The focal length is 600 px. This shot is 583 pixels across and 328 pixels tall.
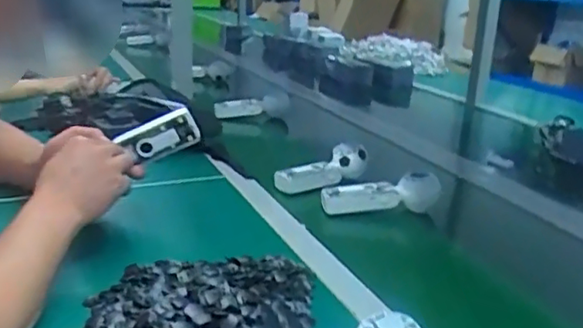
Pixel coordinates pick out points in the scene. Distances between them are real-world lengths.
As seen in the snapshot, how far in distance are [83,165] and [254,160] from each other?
671 mm

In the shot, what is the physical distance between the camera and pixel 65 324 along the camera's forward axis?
55.8 centimetres

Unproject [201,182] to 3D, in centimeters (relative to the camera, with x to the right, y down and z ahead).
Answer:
(-13.6, 2.8, 90.7)

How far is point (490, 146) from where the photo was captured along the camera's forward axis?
161.8cm

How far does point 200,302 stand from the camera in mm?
575

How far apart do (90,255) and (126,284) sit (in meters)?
0.094

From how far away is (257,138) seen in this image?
1.305 metres

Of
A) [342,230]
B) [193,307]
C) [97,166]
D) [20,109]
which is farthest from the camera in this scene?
[20,109]

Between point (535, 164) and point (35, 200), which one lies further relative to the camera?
point (535, 164)

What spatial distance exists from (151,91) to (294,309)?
2.216 feet

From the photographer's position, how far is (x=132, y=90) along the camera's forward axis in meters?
1.137

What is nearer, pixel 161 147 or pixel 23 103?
pixel 161 147

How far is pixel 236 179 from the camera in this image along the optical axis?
0.946 m

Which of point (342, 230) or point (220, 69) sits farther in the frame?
point (220, 69)

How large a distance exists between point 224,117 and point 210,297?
746 millimetres

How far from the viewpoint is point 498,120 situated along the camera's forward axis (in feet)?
5.163

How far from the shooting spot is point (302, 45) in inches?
87.15

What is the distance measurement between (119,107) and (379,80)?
2.776 ft

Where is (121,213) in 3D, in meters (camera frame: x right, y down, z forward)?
(-0.228, 0.066, 0.802)

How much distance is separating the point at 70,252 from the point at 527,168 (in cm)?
96.6

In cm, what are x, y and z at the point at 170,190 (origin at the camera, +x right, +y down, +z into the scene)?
(-17.7, 3.9, 88.0)

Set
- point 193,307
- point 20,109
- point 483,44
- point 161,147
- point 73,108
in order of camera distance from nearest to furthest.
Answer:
point 193,307
point 161,147
point 73,108
point 20,109
point 483,44

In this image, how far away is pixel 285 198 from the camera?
941 millimetres
